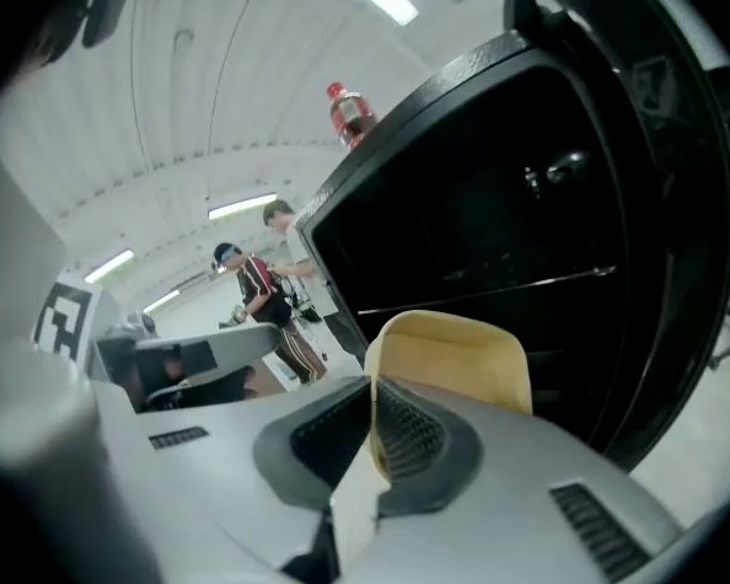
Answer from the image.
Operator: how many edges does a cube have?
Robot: 12 edges
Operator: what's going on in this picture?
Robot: a gripper is holding something yellow by a dark, open cabinet-like unit, in a white room with ceiling lights.
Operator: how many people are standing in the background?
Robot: two people
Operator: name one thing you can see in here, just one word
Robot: bottle
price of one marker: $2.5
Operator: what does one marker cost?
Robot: $2.5
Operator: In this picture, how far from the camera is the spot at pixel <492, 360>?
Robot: The spot at pixel <492, 360> appears at a camera distance of 0.139 m.
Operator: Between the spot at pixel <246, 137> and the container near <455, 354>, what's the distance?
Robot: Going straight from the spot at pixel <246, 137> to the container near <455, 354> covers 2.737 m.
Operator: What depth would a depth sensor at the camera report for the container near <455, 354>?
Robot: The camera depth at the container near <455, 354> is 0.145 m.
